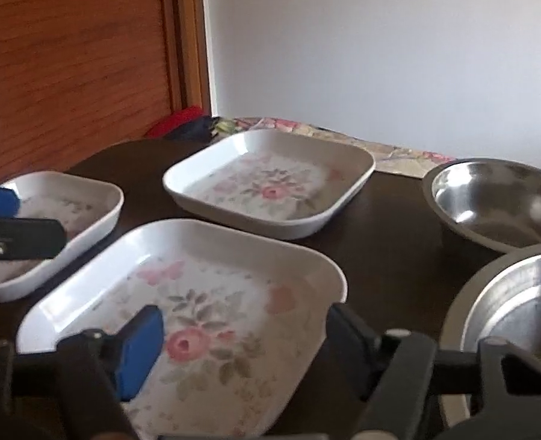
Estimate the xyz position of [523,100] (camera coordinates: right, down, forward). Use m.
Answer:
(1.098, -0.505, 1.651)

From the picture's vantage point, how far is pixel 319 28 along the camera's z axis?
193.5 cm

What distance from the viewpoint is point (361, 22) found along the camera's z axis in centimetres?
183.6

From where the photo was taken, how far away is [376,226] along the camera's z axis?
302mm

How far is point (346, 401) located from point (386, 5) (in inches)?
75.83

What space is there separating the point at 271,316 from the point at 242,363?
3.5cm

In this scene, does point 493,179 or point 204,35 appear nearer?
point 493,179

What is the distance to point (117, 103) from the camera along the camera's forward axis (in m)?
1.047

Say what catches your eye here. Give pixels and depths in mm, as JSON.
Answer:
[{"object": "floral dishes", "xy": [183, 289], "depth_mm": 249}]

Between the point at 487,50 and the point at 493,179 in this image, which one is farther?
the point at 487,50

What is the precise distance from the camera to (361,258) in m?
0.272

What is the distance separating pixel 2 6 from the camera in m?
0.677

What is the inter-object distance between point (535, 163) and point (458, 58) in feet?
1.888

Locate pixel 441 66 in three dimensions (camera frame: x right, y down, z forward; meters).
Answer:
(0.750, -0.662, 1.764)

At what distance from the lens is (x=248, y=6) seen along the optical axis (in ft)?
6.694

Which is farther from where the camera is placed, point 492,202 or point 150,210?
point 150,210

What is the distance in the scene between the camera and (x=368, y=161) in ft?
1.155

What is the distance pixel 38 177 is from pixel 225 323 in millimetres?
242
